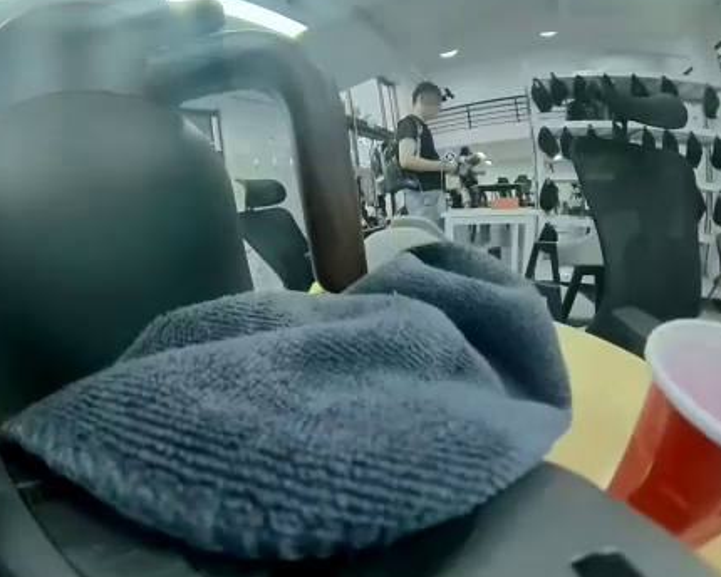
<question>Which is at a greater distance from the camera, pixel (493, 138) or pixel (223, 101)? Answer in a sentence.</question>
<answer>Measured from the camera, the farther of pixel (493, 138) and pixel (223, 101) is pixel (493, 138).</answer>
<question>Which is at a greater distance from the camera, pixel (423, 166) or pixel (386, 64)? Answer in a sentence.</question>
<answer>Measured from the camera, the farther of pixel (423, 166) and pixel (386, 64) is pixel (386, 64).</answer>
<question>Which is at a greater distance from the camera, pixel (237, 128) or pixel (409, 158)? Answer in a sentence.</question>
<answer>Measured from the camera, the farther of pixel (237, 128) and pixel (409, 158) is pixel (237, 128).</answer>
